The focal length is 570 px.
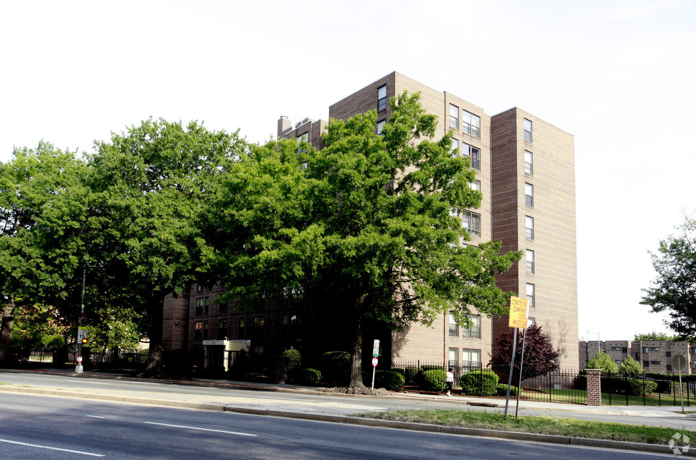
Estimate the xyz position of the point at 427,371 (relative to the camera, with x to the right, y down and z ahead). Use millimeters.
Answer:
(4669, 8273, 33094)

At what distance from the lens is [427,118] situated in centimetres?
2938

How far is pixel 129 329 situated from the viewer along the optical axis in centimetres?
5934

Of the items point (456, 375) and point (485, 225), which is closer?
point (456, 375)

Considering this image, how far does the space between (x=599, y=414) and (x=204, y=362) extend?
42826 mm

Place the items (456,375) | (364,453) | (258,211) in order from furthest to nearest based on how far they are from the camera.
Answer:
(456,375), (258,211), (364,453)

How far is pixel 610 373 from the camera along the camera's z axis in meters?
50.6

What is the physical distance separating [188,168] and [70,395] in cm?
1977

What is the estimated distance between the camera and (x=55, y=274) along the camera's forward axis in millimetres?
35188

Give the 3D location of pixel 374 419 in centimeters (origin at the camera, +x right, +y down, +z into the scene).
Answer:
(65, 470, 1402)

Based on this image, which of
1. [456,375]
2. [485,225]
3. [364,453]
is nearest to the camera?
[364,453]

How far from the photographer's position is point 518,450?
1074cm

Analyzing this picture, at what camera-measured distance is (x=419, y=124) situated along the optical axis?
29875 mm

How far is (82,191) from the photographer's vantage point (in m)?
33.8

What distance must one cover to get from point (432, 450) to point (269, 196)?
19042mm

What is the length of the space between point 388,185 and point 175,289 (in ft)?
48.6

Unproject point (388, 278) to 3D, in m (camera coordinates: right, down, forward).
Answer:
(2.06, 2.50, 29.16)

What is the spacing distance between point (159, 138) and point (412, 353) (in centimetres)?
2153

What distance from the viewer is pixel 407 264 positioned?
1053 inches

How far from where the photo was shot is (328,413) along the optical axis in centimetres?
1537

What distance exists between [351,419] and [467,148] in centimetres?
3334

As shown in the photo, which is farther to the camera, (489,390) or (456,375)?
(456,375)

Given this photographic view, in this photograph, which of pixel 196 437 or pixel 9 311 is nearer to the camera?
pixel 196 437
